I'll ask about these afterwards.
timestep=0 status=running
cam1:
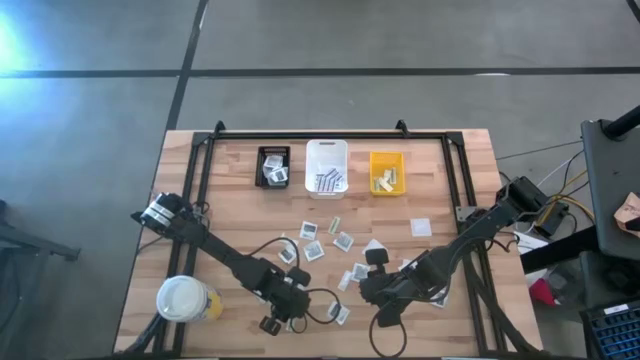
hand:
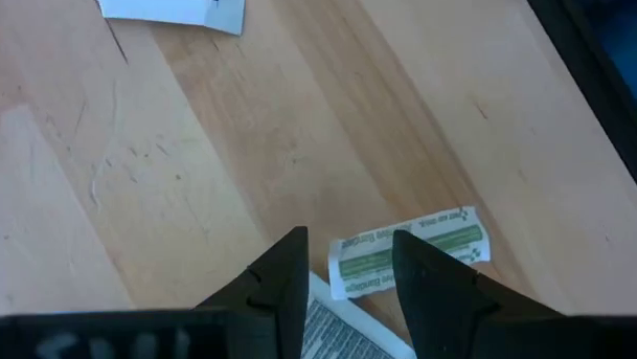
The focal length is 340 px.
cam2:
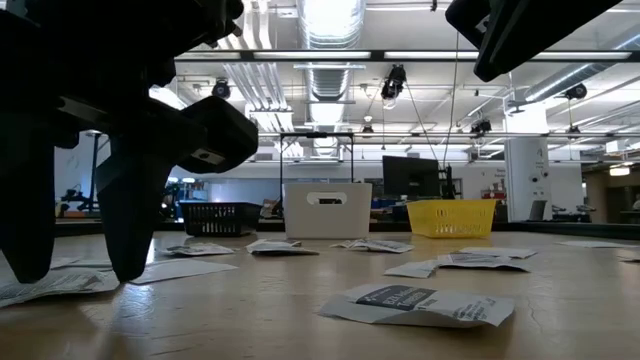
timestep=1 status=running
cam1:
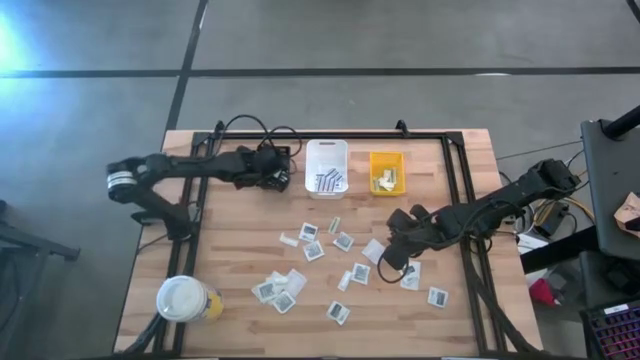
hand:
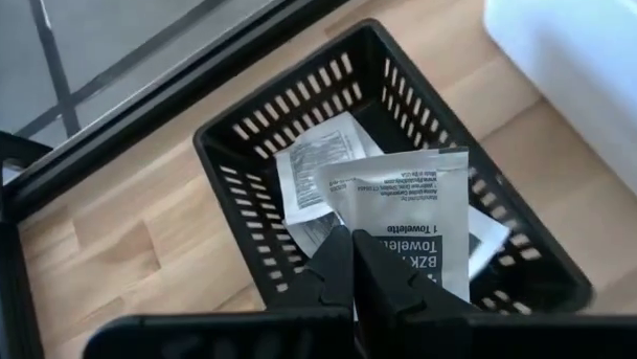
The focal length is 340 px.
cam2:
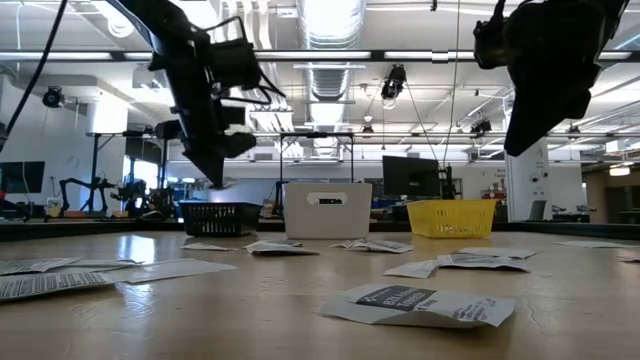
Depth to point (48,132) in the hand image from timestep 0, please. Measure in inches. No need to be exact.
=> roughly 4 inches
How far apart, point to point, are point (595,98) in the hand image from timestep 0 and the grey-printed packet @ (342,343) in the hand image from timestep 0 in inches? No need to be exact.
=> roughly 6 inches
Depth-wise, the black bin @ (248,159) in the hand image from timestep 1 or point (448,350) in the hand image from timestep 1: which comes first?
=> point (448,350) in the hand image from timestep 1
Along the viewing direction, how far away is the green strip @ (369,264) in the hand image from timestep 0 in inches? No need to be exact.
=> roughly 5 inches
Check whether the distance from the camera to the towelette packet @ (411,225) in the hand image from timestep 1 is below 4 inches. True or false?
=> false
